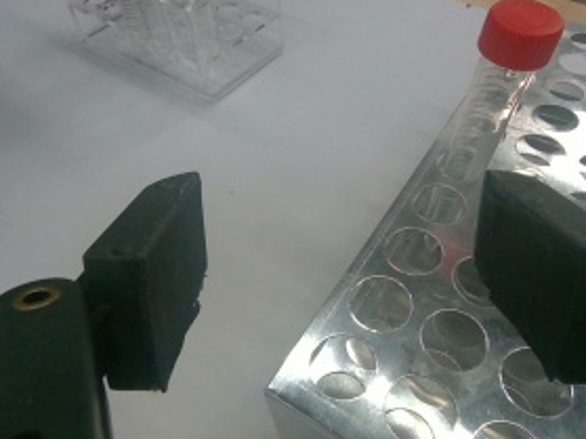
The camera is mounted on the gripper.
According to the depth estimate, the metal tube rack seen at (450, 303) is 0.139 metres from the camera.
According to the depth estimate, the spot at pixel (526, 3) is 0.126 metres from the camera.
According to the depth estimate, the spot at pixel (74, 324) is 0.063 metres from the camera.
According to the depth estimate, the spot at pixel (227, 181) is 0.275 metres from the camera.
